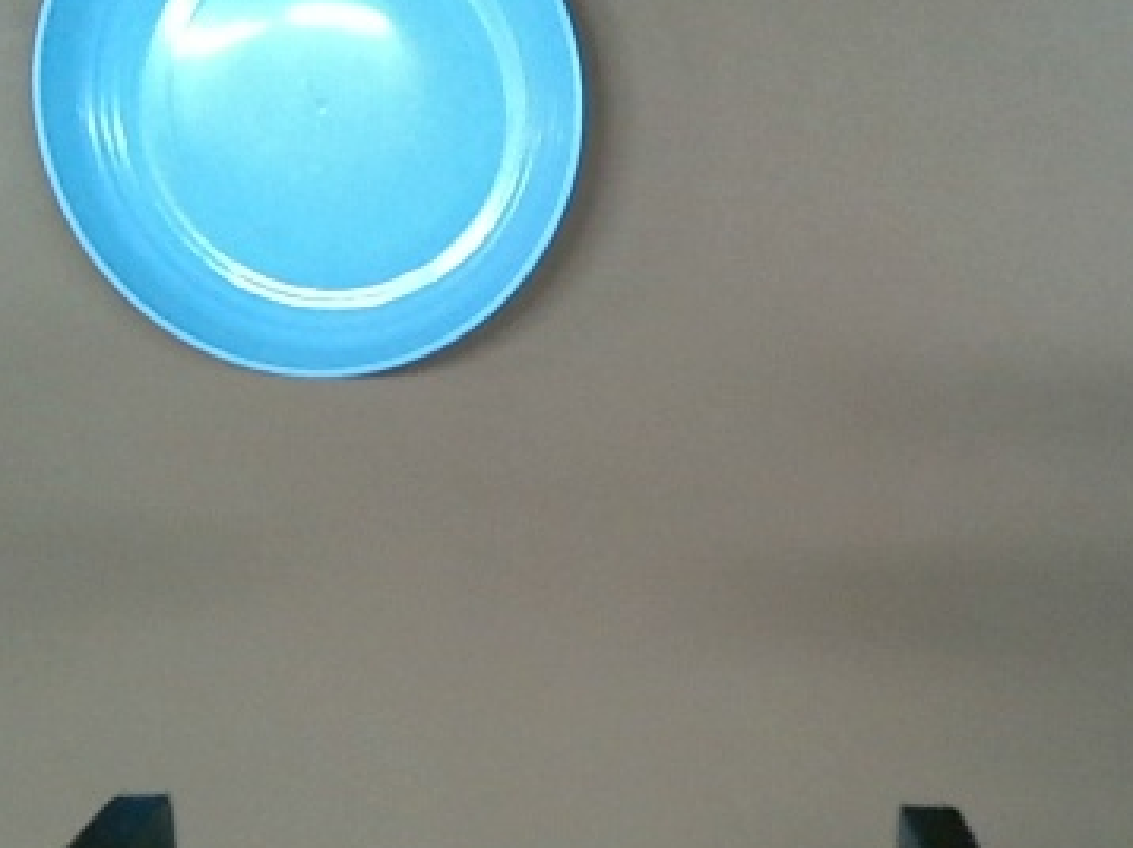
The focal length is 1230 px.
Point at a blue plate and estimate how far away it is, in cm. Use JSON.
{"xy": [314, 83], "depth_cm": 45.5}
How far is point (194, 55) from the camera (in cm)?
45.3
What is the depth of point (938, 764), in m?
0.513
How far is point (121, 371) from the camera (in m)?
0.486
